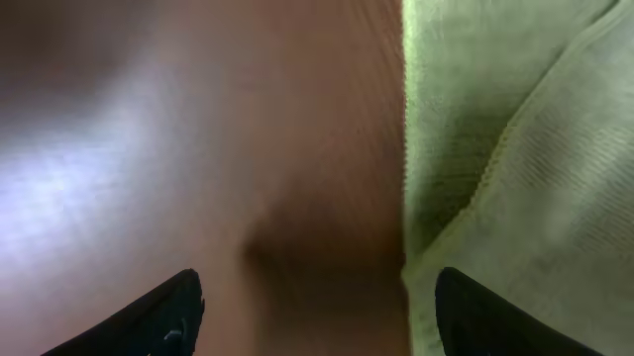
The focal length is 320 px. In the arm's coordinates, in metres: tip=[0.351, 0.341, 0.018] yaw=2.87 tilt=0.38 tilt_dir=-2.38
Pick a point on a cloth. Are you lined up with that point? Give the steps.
Cloth: pixel (515, 148)
Where the gripper would land: (300, 263)
Offset right in the picture ≈ 0.086 m
Offset up in the picture ≈ 0.043 m
Picture right, in the arm's axes = (cos(yaw), sin(yaw)) = (cos(2.87), sin(2.87)) = (-0.963, 0.268)
Picture up, in the arm's axes = (-sin(yaw), cos(yaw)) = (-0.268, -0.963)
Move = offset right * picture right + offset up * picture up = 0.086 * (-0.963, 0.268) + 0.043 * (-0.268, -0.963) = (-0.094, -0.018) m
Target = tip + move = (0.351, 0.341) + (-0.094, -0.018) = (0.257, 0.323) m
Length of the move = sqrt((-0.094)^2 + (-0.018)^2) = 0.096 m
Lined up (within 0.02 m)? 0.096 >= 0.02, so no
